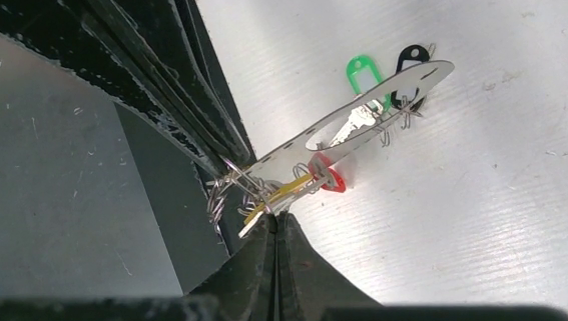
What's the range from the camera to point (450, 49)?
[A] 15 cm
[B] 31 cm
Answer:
B
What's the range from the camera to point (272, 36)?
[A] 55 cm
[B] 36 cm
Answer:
B
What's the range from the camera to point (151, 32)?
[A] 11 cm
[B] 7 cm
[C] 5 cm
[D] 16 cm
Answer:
A
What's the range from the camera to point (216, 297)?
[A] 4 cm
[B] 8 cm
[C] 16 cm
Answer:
B
